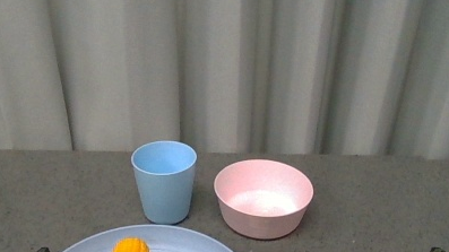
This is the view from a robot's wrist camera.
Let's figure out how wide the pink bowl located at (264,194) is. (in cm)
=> 11.2 cm
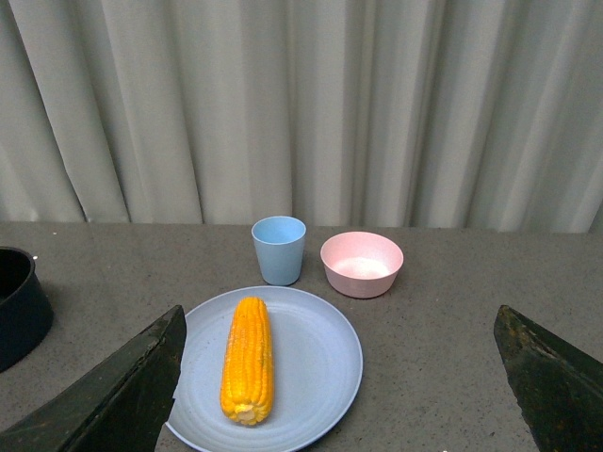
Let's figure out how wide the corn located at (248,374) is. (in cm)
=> 4.9 cm
